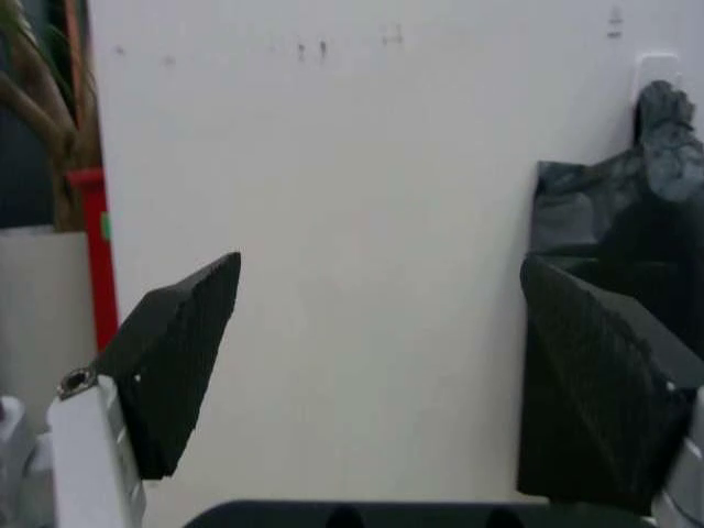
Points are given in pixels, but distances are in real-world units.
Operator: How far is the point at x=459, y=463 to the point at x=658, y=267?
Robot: approx. 31.4 cm
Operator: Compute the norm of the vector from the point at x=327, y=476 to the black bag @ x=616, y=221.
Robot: approx. 46.1 cm
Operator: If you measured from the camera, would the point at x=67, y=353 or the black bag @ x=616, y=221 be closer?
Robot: the black bag @ x=616, y=221
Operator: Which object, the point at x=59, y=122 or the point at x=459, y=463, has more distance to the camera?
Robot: the point at x=59, y=122
